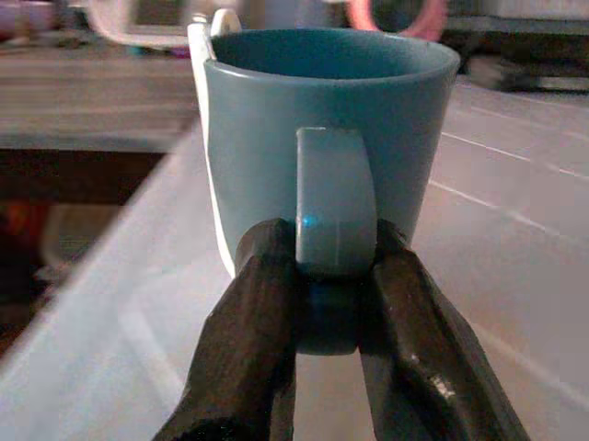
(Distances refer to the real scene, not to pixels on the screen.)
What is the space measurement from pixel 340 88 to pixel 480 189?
21.3 centimetres

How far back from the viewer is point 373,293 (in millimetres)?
69

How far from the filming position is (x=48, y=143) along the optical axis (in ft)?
1.107

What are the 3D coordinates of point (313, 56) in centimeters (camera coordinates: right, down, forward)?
(0.8, -7.0, 16.2)

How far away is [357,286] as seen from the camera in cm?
7.6

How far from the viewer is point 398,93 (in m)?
0.089

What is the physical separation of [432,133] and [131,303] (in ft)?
0.436

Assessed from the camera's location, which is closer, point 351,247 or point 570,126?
point 351,247

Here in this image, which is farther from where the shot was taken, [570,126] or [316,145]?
[570,126]

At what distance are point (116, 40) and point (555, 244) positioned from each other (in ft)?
2.177

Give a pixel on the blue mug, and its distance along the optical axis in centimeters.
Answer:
(329, 138), 8.6 centimeters

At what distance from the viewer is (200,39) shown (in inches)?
4.28

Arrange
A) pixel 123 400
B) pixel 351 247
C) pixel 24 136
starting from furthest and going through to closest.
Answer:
pixel 24 136, pixel 123 400, pixel 351 247

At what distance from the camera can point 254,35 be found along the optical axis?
14.7cm

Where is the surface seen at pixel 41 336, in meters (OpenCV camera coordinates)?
(-0.096, 0.046, 0.141)

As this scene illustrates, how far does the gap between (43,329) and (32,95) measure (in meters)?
0.391

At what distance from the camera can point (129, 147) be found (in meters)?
0.340

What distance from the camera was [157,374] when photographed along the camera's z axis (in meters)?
0.130
